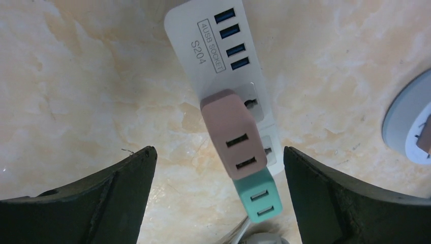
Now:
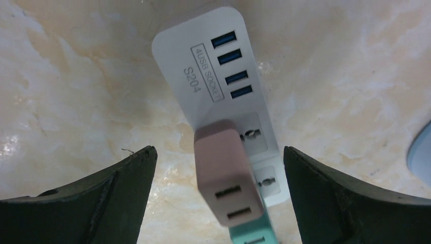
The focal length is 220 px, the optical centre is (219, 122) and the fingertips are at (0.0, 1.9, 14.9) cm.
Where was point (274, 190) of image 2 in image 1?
[270, 160]
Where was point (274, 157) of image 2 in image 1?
[270, 127]
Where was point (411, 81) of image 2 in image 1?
[378, 58]
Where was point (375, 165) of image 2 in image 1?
[356, 140]
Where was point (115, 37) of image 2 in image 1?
[125, 21]
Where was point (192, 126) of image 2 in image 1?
[198, 97]
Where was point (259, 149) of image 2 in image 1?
[256, 119]
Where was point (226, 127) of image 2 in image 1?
[230, 93]
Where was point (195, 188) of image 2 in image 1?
[196, 169]
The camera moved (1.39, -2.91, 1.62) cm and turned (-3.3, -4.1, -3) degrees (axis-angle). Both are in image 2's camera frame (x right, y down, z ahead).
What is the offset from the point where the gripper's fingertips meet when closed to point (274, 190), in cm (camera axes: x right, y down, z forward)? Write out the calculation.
Match in image 1: (270, 160)
Lens distortion: small
Corrected for the turn = (270, 160) rotated by (3.3, 4.1, 3) degrees = (285, 151)
Disparity in y = 151 - 190 = -39 px
Pixels from centre = 151 - 122 = 29 px
Depth = (focal length * move down - pixels from centre * move ahead) / disparity = (220 * (-2.91) - 29 * 1.62) / (-39) = (-640.2 - 46.98) / (-39) = -687.18 / (-39) = 17.6 cm
Right of the camera = (x - centre x) * depth / focal length = (274 - 219) * 17.6 / 220 = 4.4 cm
Down from the camera = (y - centre y) * depth / focal length = (190 - 122) * 17.6 / 220 = 5.4 cm
Offset = (right, down, depth) - fingertips = (4.4, 5.4, 17.6) - (0.0, 1.9, 14.9) = (4.4, 3.5, 2.7) cm
Between the fingers? no
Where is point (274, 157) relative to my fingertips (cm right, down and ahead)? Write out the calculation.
Match in image 1: (270, 127)
Lens distortion: small
Corrected for the turn = (270, 127) rotated by (3.3, 4.1, 3) degrees = (287, 117)
Disparity in y = 117 - 157 = -40 px
Pixels from centre = 117 - 122 = -5 px
Depth = (focal length * move down - pixels from centre * move ahead) / disparity = (220 * (-2.91) - (-5) * 1.62) / (-40) = (-640.2 - (-8.1)) / (-40) = -632.1 / (-40) = 15.8 cm
Right of the camera = (x - centre x) * depth / focal length = (274 - 219) * 15.8 / 220 = 4.0 cm
Down from the camera = (y - centre y) * depth / focal length = (157 - 122) * 15.8 / 220 = 2.5 cm
Offset = (right, down, depth) - fingertips = (4.0, 2.5, 15.8) - (0.0, 1.9, 14.9) = (4.0, 0.6, 0.9) cm
Between the fingers? maybe
